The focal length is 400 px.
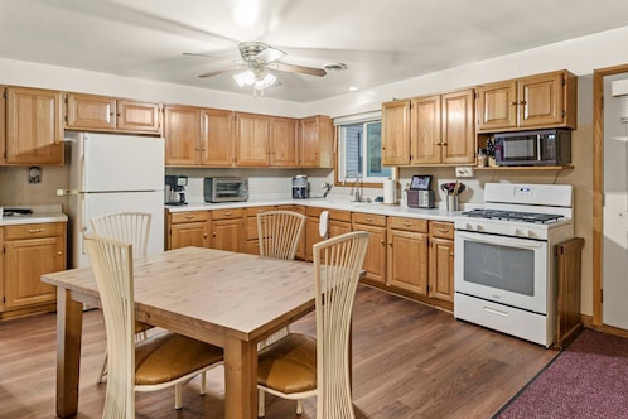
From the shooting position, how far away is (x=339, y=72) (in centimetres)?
422

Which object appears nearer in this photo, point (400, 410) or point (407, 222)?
point (400, 410)

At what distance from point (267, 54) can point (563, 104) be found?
248 centimetres

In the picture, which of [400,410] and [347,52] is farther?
[347,52]

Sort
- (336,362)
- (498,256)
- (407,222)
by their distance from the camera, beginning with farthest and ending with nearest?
1. (407,222)
2. (498,256)
3. (336,362)

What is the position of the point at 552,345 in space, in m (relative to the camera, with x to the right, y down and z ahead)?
(1.79, 1.01, 2.93)

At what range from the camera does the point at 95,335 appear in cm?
338

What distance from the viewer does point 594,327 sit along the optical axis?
3.22 metres

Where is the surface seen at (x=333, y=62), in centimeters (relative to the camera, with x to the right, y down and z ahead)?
(20, -144, 383)

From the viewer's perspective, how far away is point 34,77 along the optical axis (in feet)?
13.5

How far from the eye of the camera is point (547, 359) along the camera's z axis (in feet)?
9.07

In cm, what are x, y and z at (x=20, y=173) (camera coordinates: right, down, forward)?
(-293, -37, 425)

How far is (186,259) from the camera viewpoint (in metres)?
2.59

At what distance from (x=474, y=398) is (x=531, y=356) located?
2.57 feet

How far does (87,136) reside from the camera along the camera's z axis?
154 inches

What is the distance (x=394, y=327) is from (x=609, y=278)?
5.89ft

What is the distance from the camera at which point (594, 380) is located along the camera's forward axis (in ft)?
8.06

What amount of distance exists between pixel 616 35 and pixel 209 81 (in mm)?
4084

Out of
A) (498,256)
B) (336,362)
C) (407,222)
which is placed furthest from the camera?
(407,222)

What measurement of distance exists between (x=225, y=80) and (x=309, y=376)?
383 cm

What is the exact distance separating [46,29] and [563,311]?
4.51m

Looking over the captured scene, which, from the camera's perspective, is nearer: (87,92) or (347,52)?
(347,52)

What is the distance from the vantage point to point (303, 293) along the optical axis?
6.18 ft
